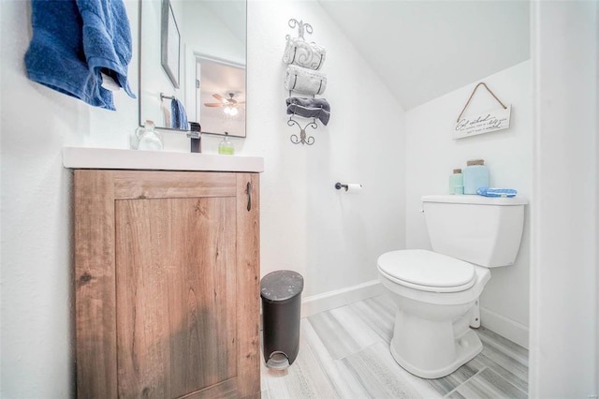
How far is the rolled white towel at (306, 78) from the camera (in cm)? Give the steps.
Endpoints: (286, 76), (326, 86)
Actual size ≈ 24.6 cm
Apparent size = √((326 - 286)² + (86 - 76)²) = 41 px
Focal length ≈ 190 px
Depth = focal length × actual size / apparent size = 190 × 24.6 / 41 = 114.0 cm
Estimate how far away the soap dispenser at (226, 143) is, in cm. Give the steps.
Endpoints: (226, 131), (226, 154)
Actual size ≈ 11.0 cm
Apparent size = 154 - 131 = 23 px
Depth = focal length × actual size / apparent size = 190 × 11.0 / 23 = 90.9 cm
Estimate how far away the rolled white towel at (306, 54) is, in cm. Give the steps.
Endpoints: (284, 48), (325, 57)
Actual size ≈ 24.7 cm
Apparent size = √((325 - 284)² + (57 - 48)²) = 42 px
Depth = focal length × actual size / apparent size = 190 × 24.7 / 42 = 111.7 cm
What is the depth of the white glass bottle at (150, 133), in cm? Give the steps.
Endpoints: (149, 119), (149, 150)
Actual size ≈ 13.0 cm
Apparent size = 150 - 119 = 31 px
Depth = focal length × actual size / apparent size = 190 × 13.0 / 31 = 79.7 cm
